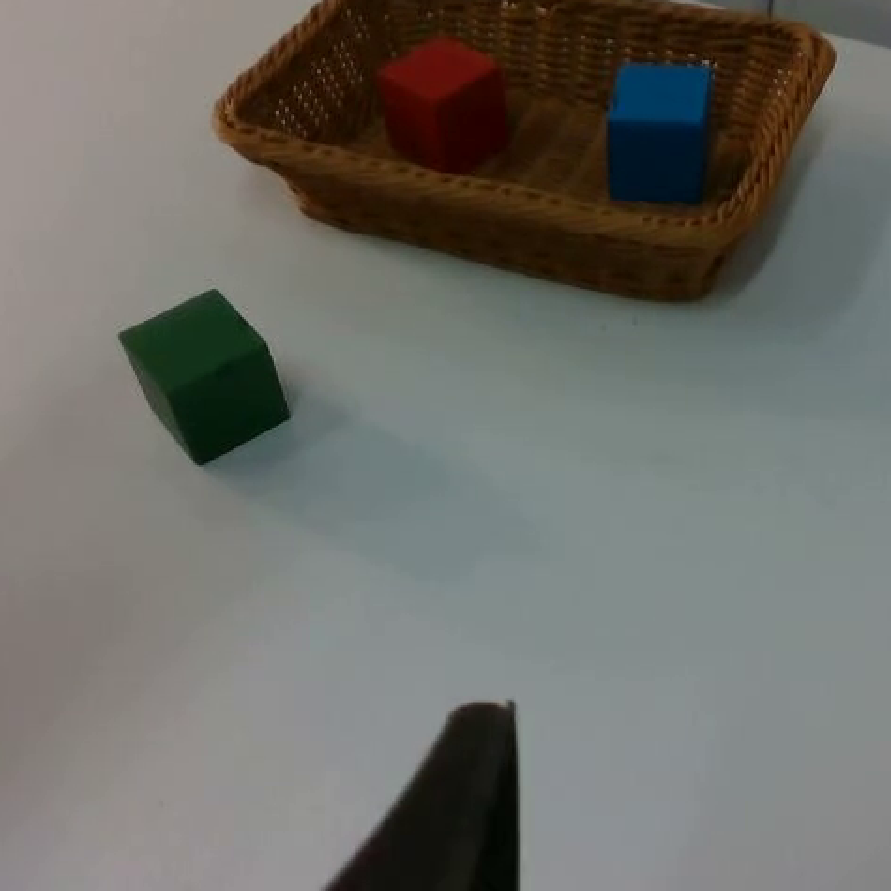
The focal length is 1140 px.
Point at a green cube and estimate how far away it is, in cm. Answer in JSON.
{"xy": [203, 376], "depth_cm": 49.5}
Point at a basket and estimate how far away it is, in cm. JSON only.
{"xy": [526, 237], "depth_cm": 56.8}
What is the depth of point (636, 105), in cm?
58.3
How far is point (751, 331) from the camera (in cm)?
56.5
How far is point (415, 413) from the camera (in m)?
0.54
